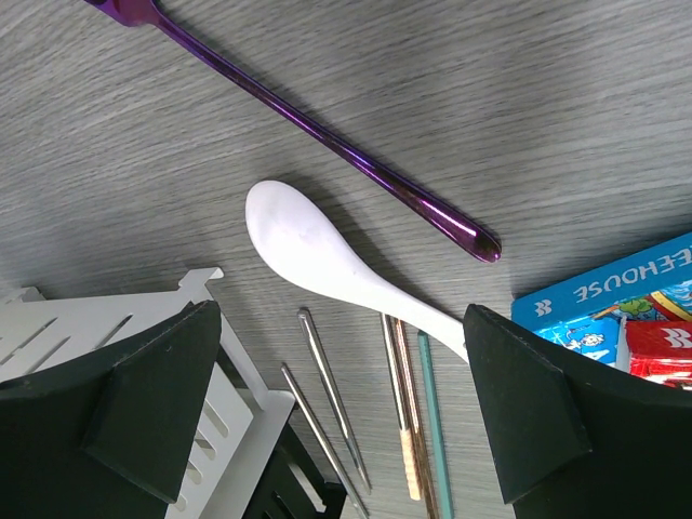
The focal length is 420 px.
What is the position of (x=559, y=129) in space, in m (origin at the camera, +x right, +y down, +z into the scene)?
(0.066, -0.041, 0.132)

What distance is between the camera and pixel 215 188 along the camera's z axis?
7.43 inches

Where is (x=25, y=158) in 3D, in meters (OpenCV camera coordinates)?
(-0.166, -0.052, 0.216)

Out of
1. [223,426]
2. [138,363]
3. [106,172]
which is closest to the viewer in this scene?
[138,363]

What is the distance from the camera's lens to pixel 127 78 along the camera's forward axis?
0.169 m

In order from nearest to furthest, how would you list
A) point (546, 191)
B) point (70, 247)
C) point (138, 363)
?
1. point (138, 363)
2. point (546, 191)
3. point (70, 247)

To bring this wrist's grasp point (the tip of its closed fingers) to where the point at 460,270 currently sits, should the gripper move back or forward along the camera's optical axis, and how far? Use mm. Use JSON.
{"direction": "forward", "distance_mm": 25}

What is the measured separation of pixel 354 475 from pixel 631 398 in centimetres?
28.2

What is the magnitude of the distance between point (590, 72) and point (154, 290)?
0.237 metres

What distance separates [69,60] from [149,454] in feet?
0.534

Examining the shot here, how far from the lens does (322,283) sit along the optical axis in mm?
178

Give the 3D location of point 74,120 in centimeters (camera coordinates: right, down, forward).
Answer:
(-12.5, -6.3, 19.1)

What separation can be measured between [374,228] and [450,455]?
0.535 feet

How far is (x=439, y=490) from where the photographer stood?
28.2cm

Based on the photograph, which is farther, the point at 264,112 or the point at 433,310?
the point at 433,310

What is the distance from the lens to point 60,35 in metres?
0.167

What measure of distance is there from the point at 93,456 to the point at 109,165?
163 mm

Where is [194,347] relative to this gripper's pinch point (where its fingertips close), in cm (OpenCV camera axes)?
(-4.3, 0.8, -2.4)

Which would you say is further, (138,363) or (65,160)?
(65,160)

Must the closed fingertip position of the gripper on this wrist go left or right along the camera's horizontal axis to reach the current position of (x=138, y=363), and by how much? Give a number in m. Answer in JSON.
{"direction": "left", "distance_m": 0.043}

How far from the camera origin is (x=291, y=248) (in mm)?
172

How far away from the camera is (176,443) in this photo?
0.371 feet

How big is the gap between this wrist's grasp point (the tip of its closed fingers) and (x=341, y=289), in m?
0.030

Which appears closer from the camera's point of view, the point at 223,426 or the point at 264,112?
the point at 264,112

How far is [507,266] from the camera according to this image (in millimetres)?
167

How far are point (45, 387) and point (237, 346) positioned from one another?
0.597 ft

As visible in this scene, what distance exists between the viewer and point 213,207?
0.196 meters
